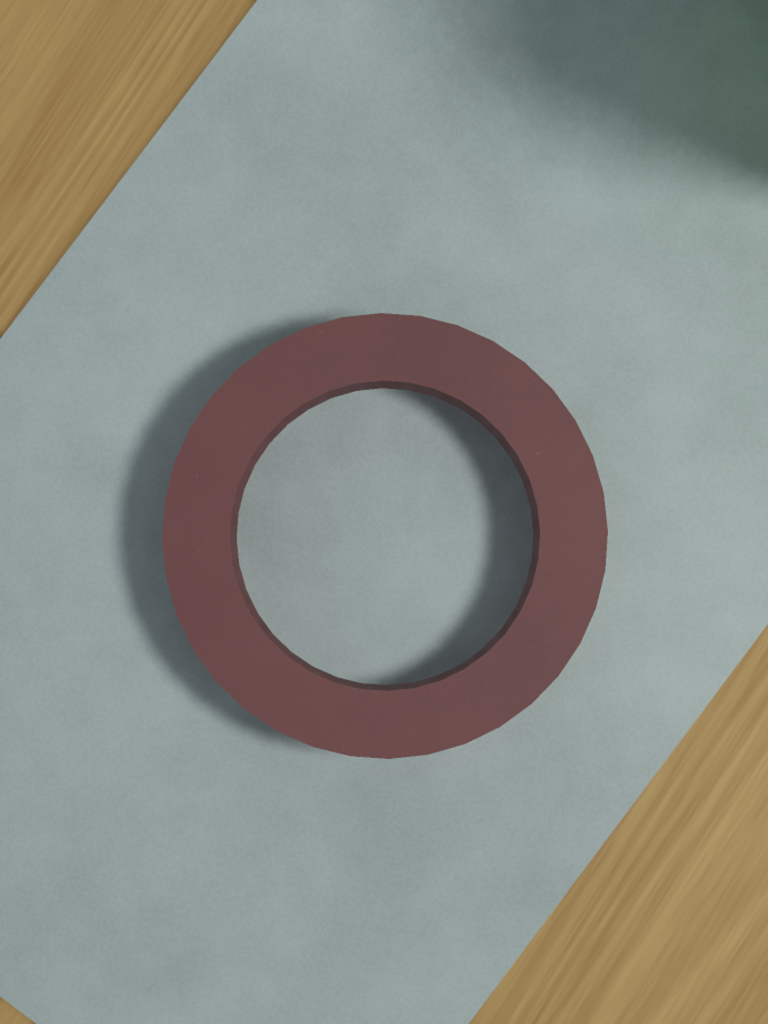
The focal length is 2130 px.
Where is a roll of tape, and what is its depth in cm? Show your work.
Location: (457, 382)
Edges: (228, 379), (541, 692)
Size in pixels = √((541 - 228)² + (692 - 379)²) = 443 px
Actual size ≈ 10.9 cm
Depth = focal length × actual size / size in pixels = 2130 × 10.9 / 443 = 52.4 cm
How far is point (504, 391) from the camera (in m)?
0.52
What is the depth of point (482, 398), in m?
0.52
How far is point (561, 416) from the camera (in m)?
0.52
